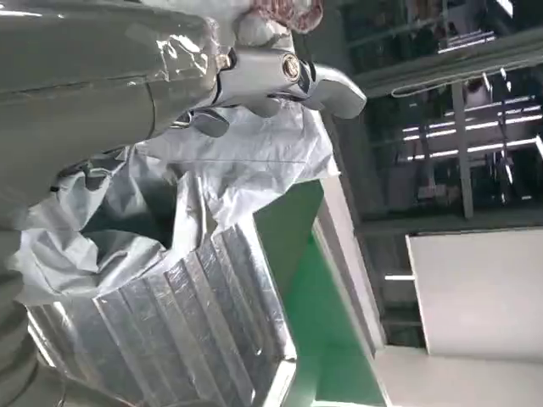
the spot at pixel 415,69 depth estimate:
235 cm.
depth of the spot at pixel 539,48:
203 cm.
distance from camera to the spot at pixel 450,225:
298 cm.
distance camera to the spot at pixel 528,36:
202 cm.
